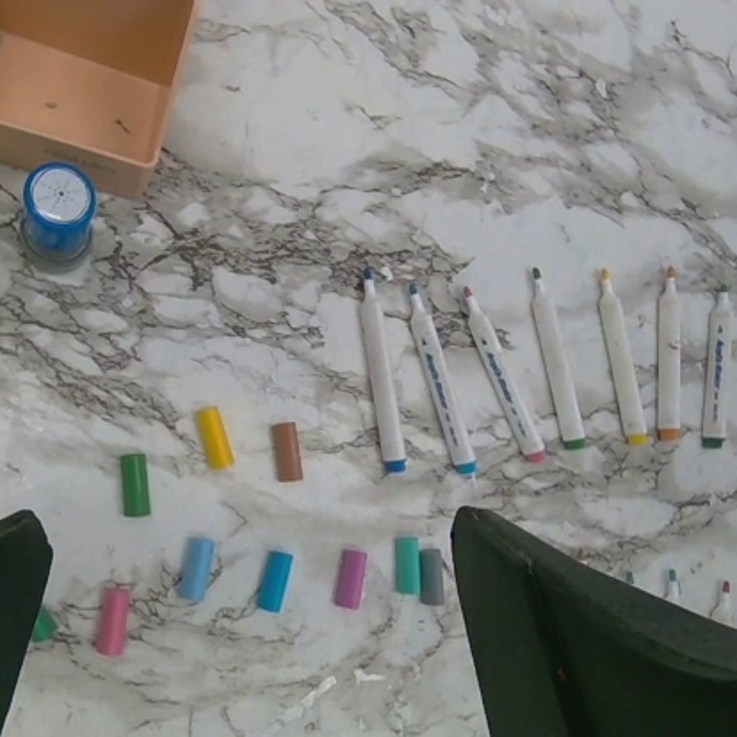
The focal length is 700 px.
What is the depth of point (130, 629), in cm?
34.0
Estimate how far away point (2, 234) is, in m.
0.33
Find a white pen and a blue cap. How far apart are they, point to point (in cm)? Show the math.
White pen: at (518, 417), depth ≈ 40.9 cm
Blue cap: at (198, 550), depth ≈ 34.6 cm
Offset across the image ≈ 19.3 cm
Depth offset = 40.9 - 34.6 = 6.3 cm
Straight-line distance = √(offset across the image² + depth offset²) = √(19.3² + 6.3²) = 20.3 cm
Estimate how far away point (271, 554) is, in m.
0.36
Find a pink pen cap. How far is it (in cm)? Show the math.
Location: (353, 565)
Edges: (346, 608), (356, 550)
Size in the image = √((356 - 346)² + (608 - 550)²) = 59 px
True size ≈ 3.1 cm
Distance from the camera = focal length · true size / size in the image = 700 · 3.1 / 59 = 36.8 cm
